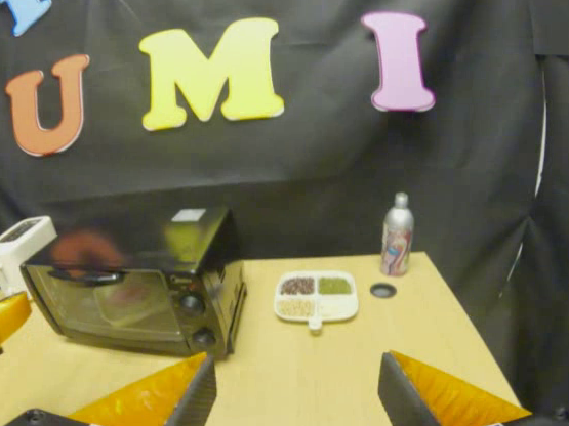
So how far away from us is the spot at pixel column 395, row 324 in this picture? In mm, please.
511 millimetres
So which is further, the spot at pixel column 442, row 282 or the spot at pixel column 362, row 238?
The spot at pixel column 362, row 238
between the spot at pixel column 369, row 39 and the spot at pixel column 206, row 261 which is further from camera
The spot at pixel column 369, row 39
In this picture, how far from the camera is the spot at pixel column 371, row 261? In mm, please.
723 millimetres
